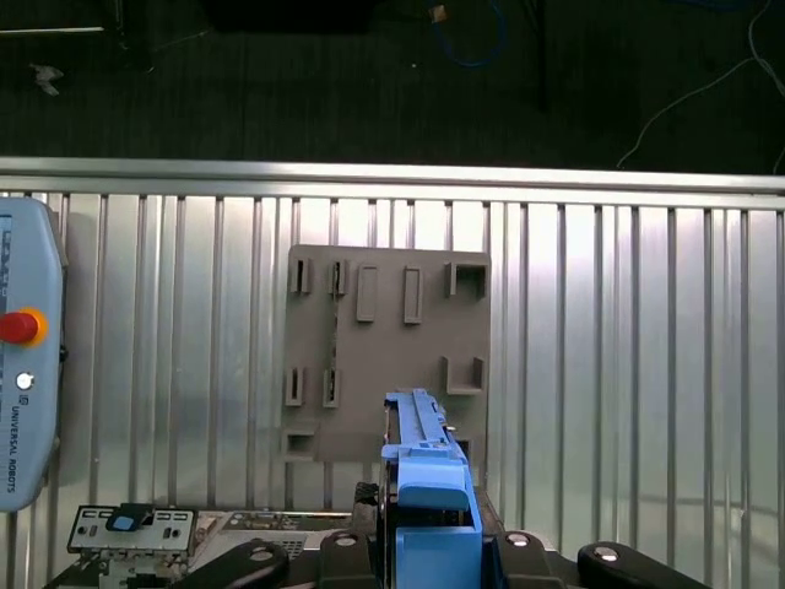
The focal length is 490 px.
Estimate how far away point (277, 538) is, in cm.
42.3
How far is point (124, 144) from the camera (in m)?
1.30
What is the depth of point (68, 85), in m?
1.29
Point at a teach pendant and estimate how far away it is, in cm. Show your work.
Location: (21, 356)
Edges: (32, 199), (32, 501)
Apparent size = 501 - 199 = 302 px
Actual size ≈ 28.3 cm
Distance from the camera = focal length · actual size / apparent size = 490 · 28.3 / 302 = 45.9 cm
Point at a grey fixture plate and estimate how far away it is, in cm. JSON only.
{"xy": [386, 350], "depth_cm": 48.9}
